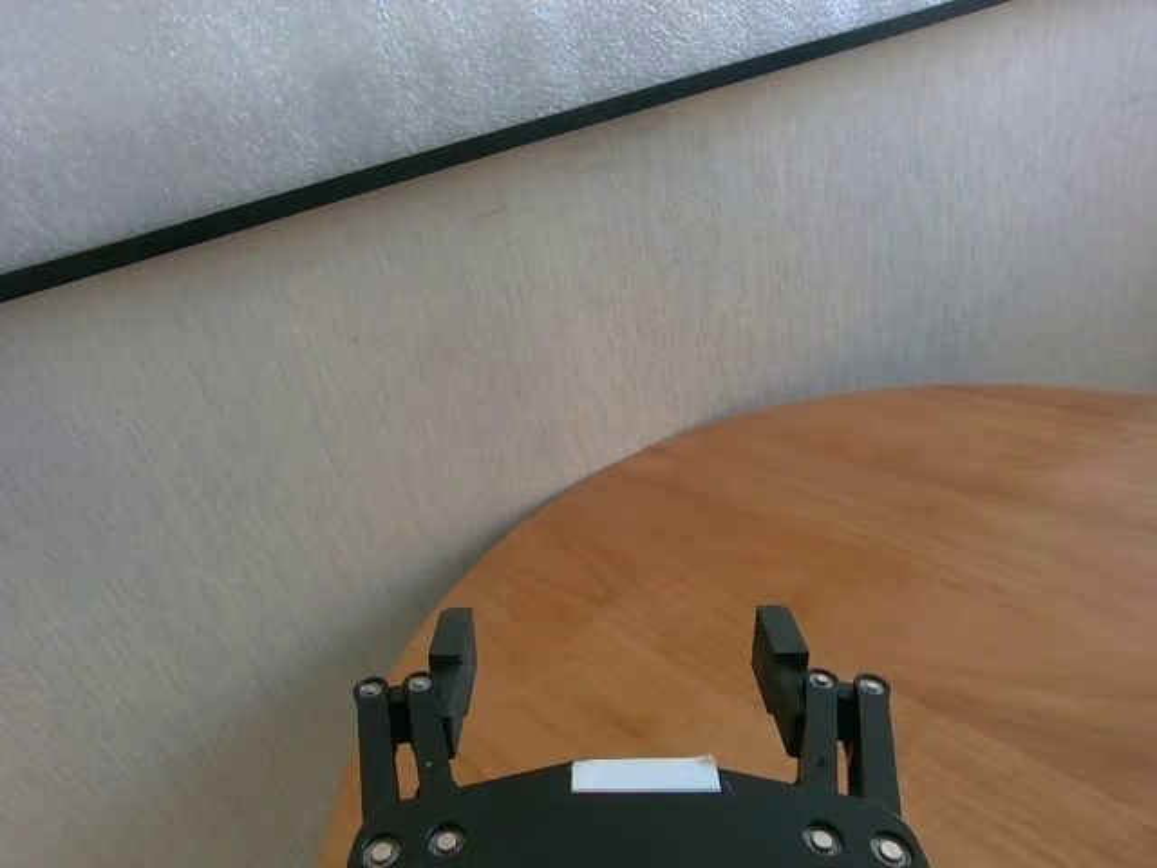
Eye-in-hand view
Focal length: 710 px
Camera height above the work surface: 28.3 cm
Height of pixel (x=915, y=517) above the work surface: 0.0 cm
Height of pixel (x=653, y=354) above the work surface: 7.1 cm
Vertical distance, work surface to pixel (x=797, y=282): 7.9 cm
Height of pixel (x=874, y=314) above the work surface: 2.1 cm
